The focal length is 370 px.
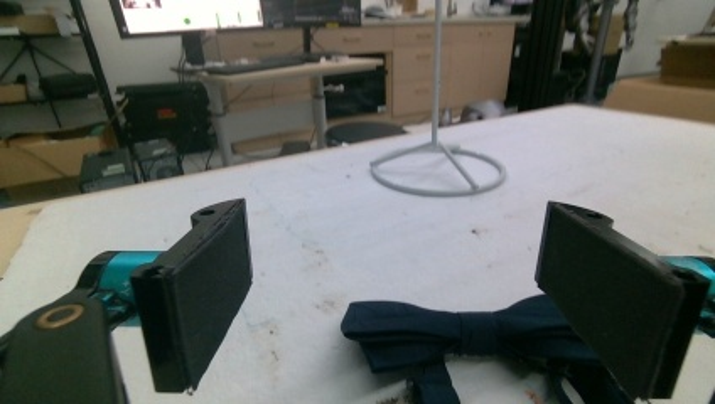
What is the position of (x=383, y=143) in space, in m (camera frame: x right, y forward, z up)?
(0.034, 0.485, 0.077)

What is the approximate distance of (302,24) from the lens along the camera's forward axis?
1799mm

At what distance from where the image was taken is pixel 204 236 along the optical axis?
78 millimetres

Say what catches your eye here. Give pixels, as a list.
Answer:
- bow tie (471, 330)

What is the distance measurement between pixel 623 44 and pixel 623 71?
552 mm

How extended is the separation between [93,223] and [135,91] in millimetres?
2438

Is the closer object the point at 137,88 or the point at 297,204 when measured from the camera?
the point at 297,204

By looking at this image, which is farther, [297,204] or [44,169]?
[44,169]

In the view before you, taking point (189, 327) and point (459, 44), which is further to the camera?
point (459, 44)

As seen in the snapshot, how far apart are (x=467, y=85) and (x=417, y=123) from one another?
1.949ft

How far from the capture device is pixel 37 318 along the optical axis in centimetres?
6.0

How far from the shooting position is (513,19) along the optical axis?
10.381 ft

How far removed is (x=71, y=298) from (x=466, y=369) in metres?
0.152

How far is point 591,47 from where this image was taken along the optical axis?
10.551 feet

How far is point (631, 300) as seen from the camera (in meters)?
0.069

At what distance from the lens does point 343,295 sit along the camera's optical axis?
21.3 centimetres

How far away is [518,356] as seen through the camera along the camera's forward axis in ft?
0.520

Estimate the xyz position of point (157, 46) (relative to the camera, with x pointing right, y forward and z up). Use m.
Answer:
(-1.442, 2.618, 1.126)
